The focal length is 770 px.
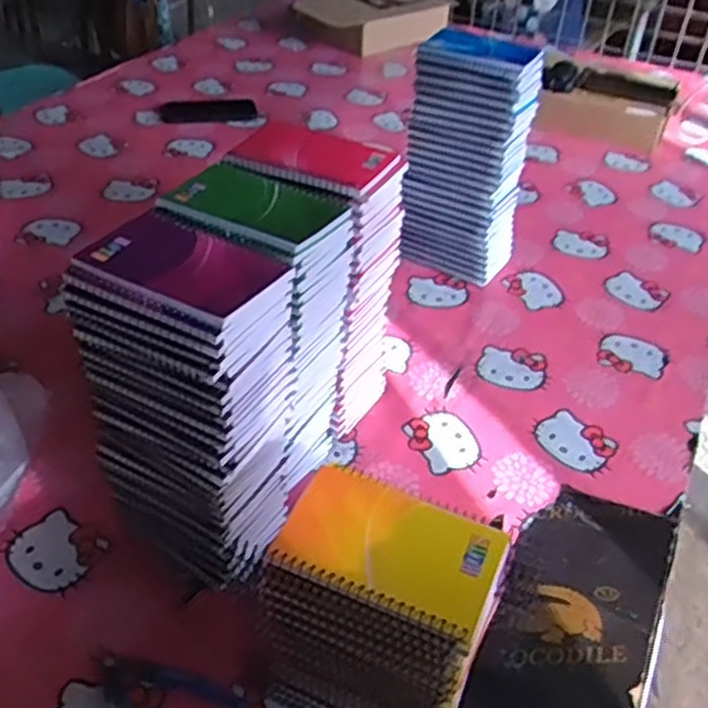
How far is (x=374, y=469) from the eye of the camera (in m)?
0.784

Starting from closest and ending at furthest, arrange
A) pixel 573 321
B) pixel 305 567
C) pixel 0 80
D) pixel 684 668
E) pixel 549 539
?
pixel 305 567 → pixel 549 539 → pixel 573 321 → pixel 684 668 → pixel 0 80

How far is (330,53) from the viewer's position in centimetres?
175.1

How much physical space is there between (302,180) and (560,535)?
41.0 centimetres

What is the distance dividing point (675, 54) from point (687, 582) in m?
1.353

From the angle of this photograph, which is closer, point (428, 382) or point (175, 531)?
point (175, 531)

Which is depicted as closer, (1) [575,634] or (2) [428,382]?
(1) [575,634]

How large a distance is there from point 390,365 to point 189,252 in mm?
388

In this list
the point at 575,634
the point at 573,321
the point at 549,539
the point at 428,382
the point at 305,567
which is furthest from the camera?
the point at 573,321

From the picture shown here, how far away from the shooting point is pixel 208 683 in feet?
1.935

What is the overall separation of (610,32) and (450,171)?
1241mm

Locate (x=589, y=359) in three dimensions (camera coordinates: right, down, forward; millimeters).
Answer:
(293, 7, 947)

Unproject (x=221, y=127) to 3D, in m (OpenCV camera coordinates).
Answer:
(-0.240, -0.410, 1.385)

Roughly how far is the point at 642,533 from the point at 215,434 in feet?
1.440

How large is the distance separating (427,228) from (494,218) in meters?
0.090

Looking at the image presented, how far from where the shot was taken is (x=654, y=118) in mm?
1380

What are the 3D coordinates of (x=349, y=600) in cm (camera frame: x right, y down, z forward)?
(-0.3, 14.7, 45.6)

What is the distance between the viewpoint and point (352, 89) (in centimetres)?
163.9

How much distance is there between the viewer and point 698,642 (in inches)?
66.54

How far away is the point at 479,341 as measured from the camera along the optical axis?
3.122 feet

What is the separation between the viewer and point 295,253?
0.553m

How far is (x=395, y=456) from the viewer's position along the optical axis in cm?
79.2

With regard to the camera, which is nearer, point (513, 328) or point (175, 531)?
point (175, 531)
